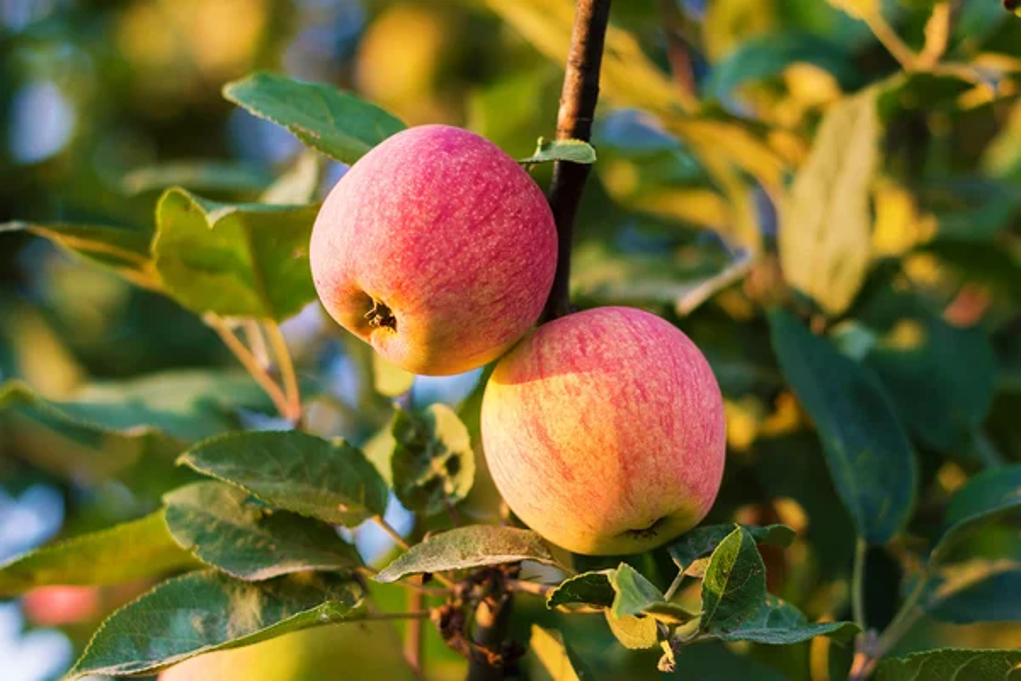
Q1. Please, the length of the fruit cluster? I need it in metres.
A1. Roughly 0.135 m

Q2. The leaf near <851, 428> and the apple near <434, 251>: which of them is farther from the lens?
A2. The leaf

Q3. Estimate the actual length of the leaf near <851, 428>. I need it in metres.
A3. Roughly 0.088 m

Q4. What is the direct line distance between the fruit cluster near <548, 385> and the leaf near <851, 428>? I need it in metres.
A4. Roughly 0.164 m

